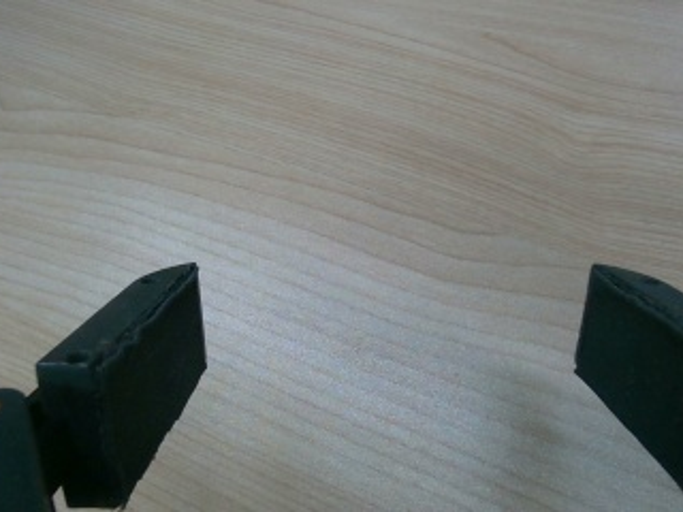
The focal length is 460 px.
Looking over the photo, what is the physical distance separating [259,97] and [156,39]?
7.2cm

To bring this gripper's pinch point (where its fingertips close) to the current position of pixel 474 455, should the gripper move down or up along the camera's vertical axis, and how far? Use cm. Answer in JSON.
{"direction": "down", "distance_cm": 4.3}

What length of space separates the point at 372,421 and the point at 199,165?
11.5 centimetres

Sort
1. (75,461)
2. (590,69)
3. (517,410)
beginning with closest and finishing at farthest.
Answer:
(75,461) < (517,410) < (590,69)

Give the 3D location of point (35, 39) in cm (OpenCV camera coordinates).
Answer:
(-15.5, -11.0, 23.6)

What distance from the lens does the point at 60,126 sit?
200 mm

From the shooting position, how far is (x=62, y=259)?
166mm

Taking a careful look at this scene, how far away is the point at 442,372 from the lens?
0.130m

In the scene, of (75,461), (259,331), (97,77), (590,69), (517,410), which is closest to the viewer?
(75,461)

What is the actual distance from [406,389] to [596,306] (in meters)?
0.059

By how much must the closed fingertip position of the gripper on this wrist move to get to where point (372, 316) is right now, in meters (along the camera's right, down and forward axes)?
(-0.002, 0.010, 0.029)

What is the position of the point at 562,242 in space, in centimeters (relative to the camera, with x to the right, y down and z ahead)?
(7.0, -0.4, 14.5)

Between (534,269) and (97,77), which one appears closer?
(534,269)

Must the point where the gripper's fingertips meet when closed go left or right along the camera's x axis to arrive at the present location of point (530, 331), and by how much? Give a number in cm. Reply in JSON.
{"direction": "right", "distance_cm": 4.4}

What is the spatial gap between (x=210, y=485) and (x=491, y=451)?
0.246ft

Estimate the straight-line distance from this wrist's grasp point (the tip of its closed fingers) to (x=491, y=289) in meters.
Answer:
0.045

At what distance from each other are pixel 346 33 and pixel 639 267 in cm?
15.3

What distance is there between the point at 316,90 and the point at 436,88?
0.049 metres

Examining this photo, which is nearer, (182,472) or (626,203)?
(182,472)

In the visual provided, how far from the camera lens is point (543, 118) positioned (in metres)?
0.170

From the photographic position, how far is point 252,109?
191 millimetres

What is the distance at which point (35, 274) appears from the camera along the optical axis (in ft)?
0.538

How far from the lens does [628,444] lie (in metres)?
0.116

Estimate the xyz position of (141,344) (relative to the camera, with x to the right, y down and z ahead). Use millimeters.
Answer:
(-30, 14, 71)

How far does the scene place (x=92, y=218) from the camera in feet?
0.567

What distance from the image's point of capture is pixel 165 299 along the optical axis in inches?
3.17

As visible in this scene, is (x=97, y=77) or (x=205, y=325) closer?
(x=205, y=325)
